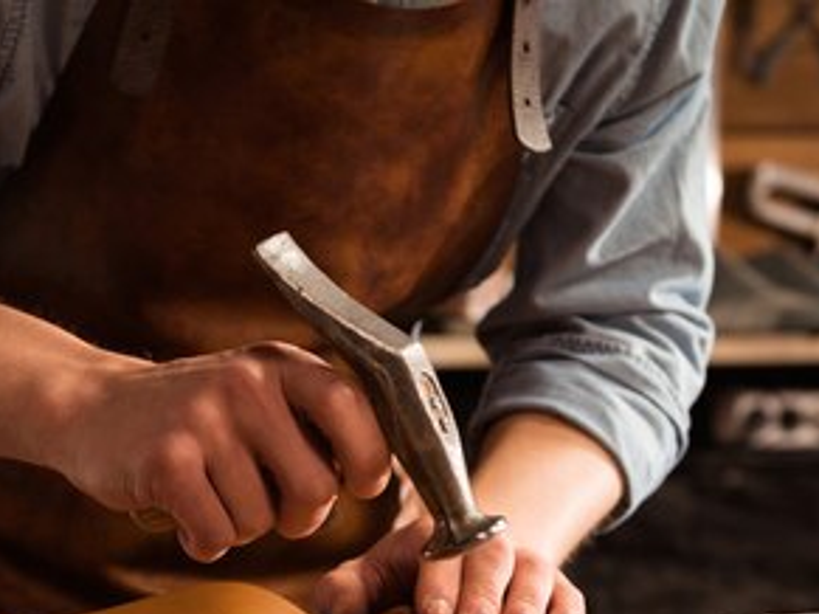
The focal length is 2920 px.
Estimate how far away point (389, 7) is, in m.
1.19
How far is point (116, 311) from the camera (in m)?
1.26
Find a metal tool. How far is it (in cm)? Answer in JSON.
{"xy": [389, 395], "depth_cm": 101.0}
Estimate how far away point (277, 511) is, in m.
1.02
